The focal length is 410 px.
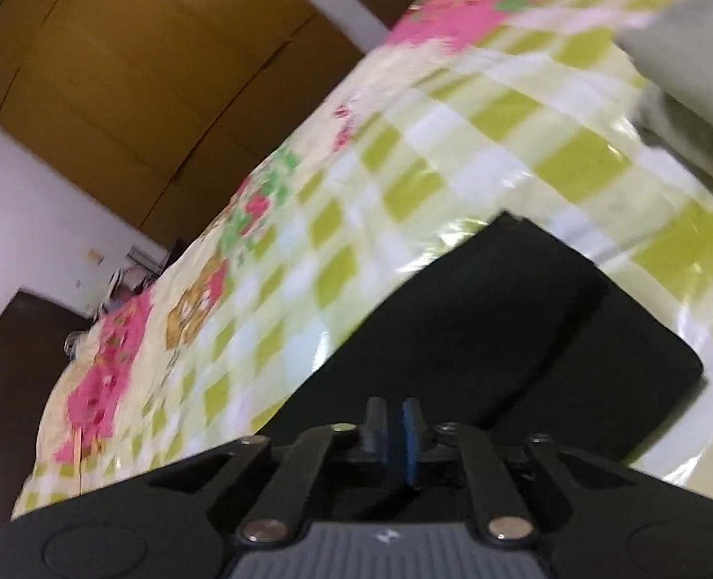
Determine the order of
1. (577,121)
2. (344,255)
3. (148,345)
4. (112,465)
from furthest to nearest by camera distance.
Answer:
1. (148,345)
2. (112,465)
3. (344,255)
4. (577,121)

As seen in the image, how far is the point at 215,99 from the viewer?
6.396 feet

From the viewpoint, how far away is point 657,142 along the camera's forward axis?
0.619ft

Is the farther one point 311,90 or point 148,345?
point 311,90

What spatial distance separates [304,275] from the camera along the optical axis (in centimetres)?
44.1

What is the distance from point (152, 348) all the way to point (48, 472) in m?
0.48

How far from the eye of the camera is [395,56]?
2.344 ft

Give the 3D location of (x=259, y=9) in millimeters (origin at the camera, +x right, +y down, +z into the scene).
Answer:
(-507, -1407, 1717)

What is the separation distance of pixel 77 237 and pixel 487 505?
2424 millimetres

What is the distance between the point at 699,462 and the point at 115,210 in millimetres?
2681

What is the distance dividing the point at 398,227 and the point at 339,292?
77 millimetres

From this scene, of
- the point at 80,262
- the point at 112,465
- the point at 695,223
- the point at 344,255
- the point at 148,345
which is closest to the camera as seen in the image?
the point at 695,223

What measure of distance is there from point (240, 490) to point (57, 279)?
2121 mm

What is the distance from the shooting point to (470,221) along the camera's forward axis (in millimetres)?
278

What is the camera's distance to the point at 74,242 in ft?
6.08

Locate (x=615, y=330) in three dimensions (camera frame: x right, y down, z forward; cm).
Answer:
(11.7, 1.7, 16.3)

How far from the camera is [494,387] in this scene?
0.20m

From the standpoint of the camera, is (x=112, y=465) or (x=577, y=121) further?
(x=112, y=465)

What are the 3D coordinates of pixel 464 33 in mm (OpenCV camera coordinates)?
(159, -400, 546)

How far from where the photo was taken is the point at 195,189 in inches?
86.80

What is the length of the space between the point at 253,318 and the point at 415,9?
3.336 ft

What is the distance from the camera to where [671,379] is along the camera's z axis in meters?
0.13
